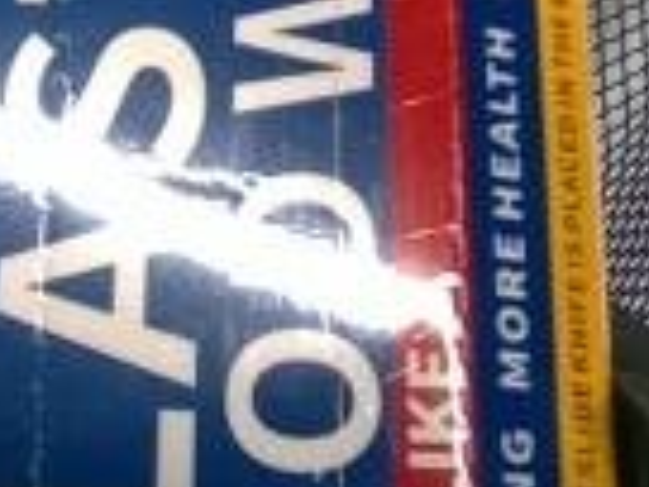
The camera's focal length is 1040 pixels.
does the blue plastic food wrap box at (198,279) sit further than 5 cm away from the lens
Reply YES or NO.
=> YES
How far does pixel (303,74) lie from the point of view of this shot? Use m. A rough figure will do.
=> about 0.08 m
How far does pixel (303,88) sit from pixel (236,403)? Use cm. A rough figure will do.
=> about 2 cm
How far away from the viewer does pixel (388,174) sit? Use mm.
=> about 74 mm
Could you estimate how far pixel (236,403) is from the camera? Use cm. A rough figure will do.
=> about 7 cm
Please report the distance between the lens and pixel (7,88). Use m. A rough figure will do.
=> about 0.07 m
